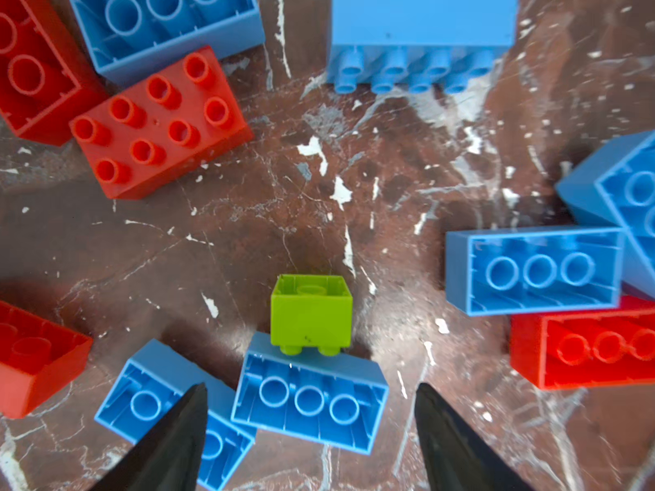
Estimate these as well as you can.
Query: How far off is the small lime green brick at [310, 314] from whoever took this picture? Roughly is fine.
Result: 4 inches.
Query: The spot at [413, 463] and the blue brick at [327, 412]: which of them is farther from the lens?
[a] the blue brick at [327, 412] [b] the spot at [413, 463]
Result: b
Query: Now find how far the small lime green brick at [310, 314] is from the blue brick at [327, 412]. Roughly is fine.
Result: 2 inches.
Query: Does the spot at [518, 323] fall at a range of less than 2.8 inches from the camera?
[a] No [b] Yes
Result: a
